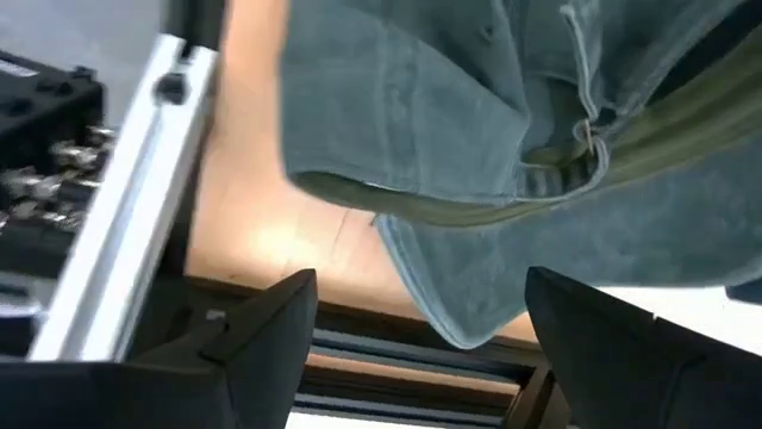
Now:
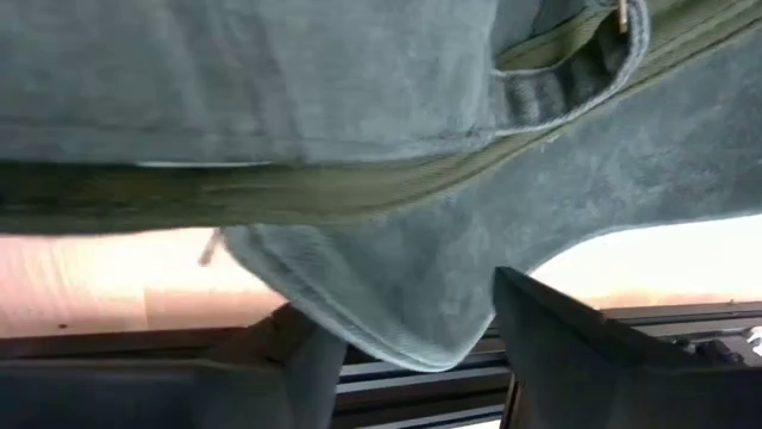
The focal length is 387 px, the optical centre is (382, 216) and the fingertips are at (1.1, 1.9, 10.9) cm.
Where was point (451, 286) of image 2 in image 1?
[474, 291]
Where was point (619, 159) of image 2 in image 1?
[602, 231]
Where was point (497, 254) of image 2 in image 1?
[511, 276]
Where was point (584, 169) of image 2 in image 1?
[577, 233]
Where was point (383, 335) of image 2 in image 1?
[432, 301]
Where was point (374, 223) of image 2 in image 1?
[438, 233]
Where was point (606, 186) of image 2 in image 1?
[593, 249]
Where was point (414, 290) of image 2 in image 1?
[451, 282]
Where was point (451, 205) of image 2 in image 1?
[481, 237]
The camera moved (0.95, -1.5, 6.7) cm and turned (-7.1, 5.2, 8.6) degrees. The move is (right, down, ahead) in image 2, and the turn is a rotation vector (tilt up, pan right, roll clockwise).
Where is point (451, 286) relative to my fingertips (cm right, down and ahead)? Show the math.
Same point in image 1: (474, 291)
Lens distortion: small
Without the rotation = (474, 291) rotated by (7.1, -5.2, -8.6) degrees = (443, 230)
Shift in y = 230 - 286 = -56 px
Pixels from centre = 230 - 216 = 14 px
Depth = (focal length * move down - pixels from centre * move ahead) / shift = (387 * (-1.5) - 14 * 6.7) / (-56) = (-580.5 - 93.8) / (-56) = -674.3 / (-56) = 12.0 cm
Right of the camera = (x - centre x) * depth / focal length = (451 - 382) * 12.0 / 387 = 2.1 cm
Down from the camera = (y - centre y) * depth / focal length = (286 - 216) * 12.0 / 387 = 2.2 cm
Offset = (right, down, depth) - fingertips = (2.1, 2.2, 12.0) - (1.1, 1.9, 10.9) = (1.0, 0.3, 1.1) cm
Between the fingers? maybe
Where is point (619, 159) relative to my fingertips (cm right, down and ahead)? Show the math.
Same point in image 1: (602, 231)
Lens distortion: small
Without the rotation = (602, 231) rotated by (7.1, -5.2, -8.6) degrees = (556, 154)
Shift in x = 556 - 619 = -63 px
Pixels from centre = 556 - 382 = 174 px
Depth = (focal length * move right - pixels from centre * move ahead) / shift = (387 * 0.95 - 174 * 6.7) / (-63) = (367.65 - 1165.8) / (-63) = -798.15 / (-63) = 12.7 cm
Right of the camera = (x - centre x) * depth / focal length = (619 - 382) * 12.7 / 387 = 7.8 cm
Down from the camera = (y - centre y) * depth / focal length = (159 - 216) * 12.7 / 387 = -1.9 cm
Offset = (right, down, depth) - fingertips = (7.8, -1.9, 12.7) - (1.1, 1.9, 10.9) = (6.7, -3.8, 1.8) cm
Between the fingers? no
